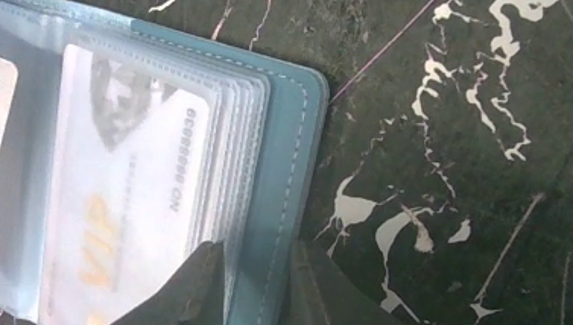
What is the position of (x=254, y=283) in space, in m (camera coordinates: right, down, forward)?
(-0.008, 0.029, 0.160)

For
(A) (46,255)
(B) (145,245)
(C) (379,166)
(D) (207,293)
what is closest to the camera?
(D) (207,293)

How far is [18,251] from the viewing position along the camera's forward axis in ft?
0.649

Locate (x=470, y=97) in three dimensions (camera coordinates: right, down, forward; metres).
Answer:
(0.035, -0.012, 0.127)

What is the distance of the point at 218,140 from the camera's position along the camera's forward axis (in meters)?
0.147

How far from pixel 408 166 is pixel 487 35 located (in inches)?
1.18

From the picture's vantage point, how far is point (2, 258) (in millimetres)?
202

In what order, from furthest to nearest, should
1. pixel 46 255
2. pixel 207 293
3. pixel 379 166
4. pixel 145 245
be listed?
pixel 46 255, pixel 145 245, pixel 379 166, pixel 207 293

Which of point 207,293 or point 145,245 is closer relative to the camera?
point 207,293

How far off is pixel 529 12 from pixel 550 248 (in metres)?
0.043

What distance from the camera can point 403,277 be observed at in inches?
5.55

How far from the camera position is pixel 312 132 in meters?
0.146

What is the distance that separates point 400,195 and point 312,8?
0.144 feet

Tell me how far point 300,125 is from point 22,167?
0.303 ft

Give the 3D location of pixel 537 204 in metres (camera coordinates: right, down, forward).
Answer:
(0.047, 0.008, 0.124)

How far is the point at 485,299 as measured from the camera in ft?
0.434

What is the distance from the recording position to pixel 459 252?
0.133m

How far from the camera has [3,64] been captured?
6.26 inches

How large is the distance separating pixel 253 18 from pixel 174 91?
24mm

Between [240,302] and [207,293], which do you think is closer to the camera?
[207,293]

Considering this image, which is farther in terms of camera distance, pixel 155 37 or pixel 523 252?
pixel 155 37

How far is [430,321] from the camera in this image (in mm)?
139
